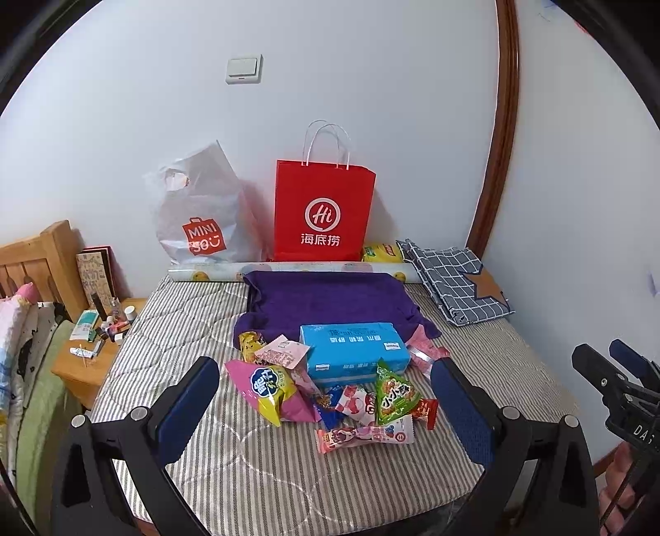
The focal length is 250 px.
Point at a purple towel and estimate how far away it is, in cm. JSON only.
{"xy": [283, 300], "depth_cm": 52.7}
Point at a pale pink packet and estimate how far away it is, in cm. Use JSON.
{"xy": [427, 352], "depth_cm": 37.2}
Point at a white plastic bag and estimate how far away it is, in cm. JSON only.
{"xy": [202, 215], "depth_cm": 48.7}
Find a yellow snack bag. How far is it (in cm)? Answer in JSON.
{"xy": [376, 252], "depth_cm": 70.3}
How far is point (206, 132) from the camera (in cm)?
50.8
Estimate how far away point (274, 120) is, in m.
0.527
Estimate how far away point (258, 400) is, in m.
0.268
